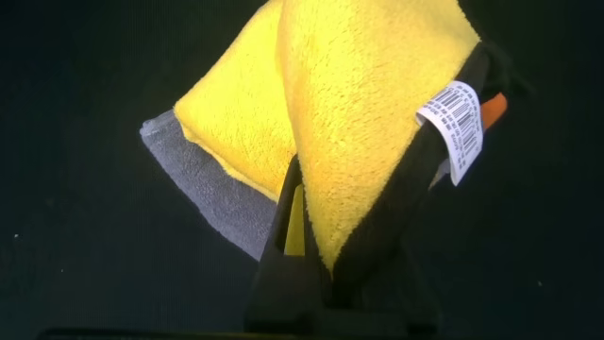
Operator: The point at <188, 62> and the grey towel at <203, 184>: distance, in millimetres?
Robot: 102 mm
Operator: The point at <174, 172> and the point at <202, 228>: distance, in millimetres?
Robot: 70 mm
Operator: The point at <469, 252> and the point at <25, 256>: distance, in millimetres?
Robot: 371 mm
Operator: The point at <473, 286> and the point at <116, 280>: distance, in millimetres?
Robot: 304 mm
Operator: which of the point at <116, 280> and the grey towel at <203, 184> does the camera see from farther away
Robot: the point at <116, 280>
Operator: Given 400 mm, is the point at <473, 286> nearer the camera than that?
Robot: yes
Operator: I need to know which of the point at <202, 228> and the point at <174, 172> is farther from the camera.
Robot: the point at <202, 228>
